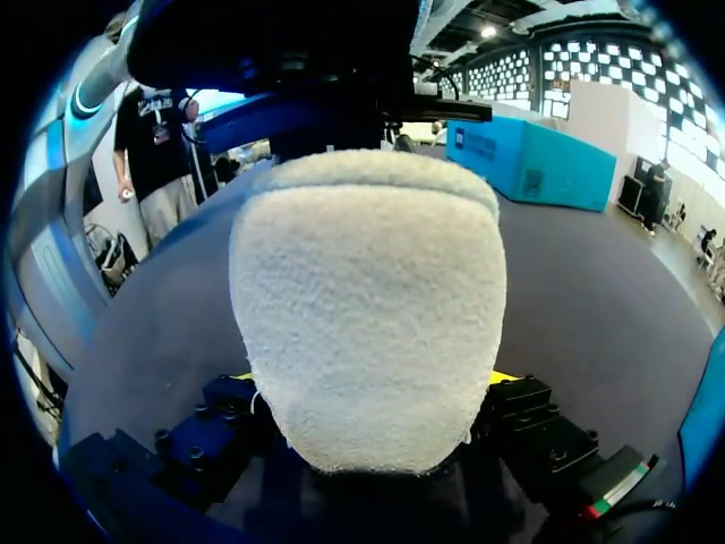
What's the distance from my viewpoint to point (x=211, y=180)? Report lengths in inches. No need to be exact. Digits only.
89

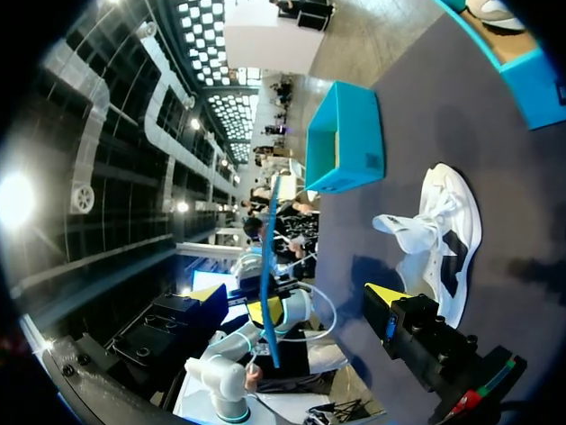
What's the distance from my viewpoint to point (x=217, y=142)? Report lengths in inches. No need to be exact. Digits only.
295

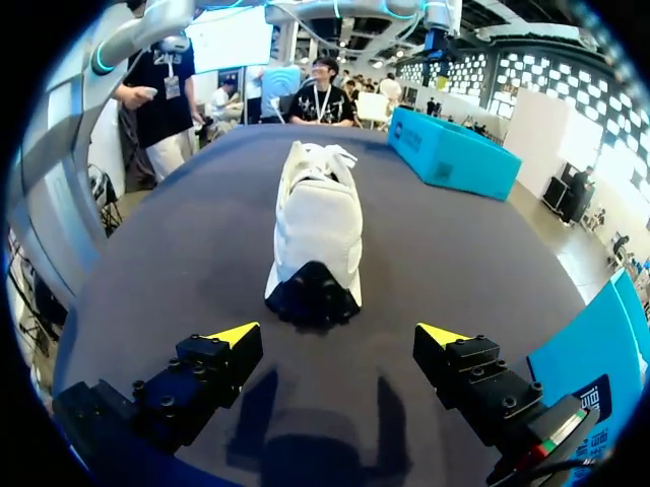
What's the distance from my viewpoint to point (x=374, y=336)? Report lengths in inches. No need to be exact. Digits only.
7

